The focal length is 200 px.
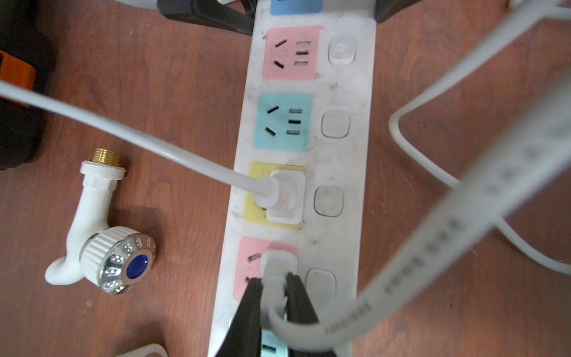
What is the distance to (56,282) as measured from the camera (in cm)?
15.4

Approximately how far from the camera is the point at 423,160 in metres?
0.131

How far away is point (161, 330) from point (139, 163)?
12.4 centimetres

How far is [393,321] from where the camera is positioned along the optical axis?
12.4cm

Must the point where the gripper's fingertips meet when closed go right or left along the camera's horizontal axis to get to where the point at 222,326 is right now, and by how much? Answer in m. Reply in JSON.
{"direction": "left", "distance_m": 0.029}

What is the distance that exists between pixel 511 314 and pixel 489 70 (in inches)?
5.51

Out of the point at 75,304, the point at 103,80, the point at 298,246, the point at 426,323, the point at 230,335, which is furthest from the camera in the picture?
the point at 103,80

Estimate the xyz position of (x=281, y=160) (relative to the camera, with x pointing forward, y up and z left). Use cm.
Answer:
(11.4, 0.9, -0.1)

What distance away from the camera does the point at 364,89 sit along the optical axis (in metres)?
0.111

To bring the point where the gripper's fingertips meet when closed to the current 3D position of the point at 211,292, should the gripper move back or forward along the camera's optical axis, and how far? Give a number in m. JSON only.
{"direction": "forward", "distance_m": 0.051}

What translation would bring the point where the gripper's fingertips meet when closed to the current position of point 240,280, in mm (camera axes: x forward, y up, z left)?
(6, 2, 20)

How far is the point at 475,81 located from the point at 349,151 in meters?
0.105

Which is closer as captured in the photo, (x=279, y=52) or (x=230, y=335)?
(x=230, y=335)

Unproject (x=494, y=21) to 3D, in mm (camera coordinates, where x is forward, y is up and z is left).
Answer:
(134, 97, -145)

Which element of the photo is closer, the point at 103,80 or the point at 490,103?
the point at 490,103

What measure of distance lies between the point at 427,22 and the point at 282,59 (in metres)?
0.112

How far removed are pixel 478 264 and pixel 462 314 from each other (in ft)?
0.096

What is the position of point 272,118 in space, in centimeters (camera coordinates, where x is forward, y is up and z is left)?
(11.8, 3.2, 0.4)

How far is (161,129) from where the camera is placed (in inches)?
6.72

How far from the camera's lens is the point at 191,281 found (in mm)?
150

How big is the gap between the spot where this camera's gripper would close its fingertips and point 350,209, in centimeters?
5.0

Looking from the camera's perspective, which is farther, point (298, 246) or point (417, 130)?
point (417, 130)

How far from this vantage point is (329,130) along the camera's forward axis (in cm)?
11.1

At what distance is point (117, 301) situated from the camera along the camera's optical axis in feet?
0.522

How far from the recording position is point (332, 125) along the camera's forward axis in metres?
0.111

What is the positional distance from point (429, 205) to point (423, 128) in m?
0.047

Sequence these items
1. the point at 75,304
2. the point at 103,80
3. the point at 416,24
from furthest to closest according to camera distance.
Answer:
the point at 103,80, the point at 75,304, the point at 416,24
